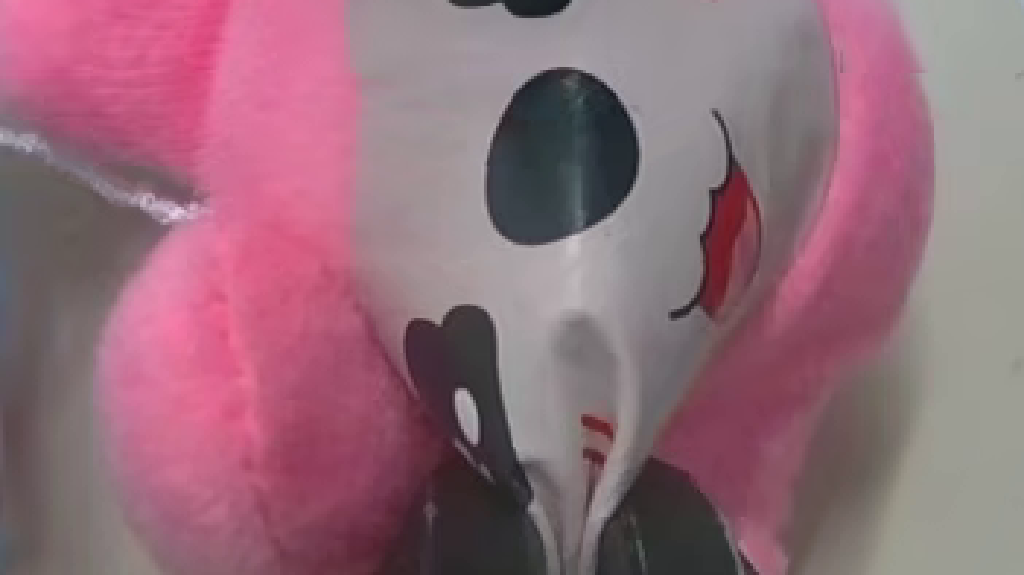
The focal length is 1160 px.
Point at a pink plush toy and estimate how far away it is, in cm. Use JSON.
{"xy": [555, 153], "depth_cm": 8.6}
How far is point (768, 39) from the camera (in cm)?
9.0
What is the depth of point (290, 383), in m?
0.09
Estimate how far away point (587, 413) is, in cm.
7.9
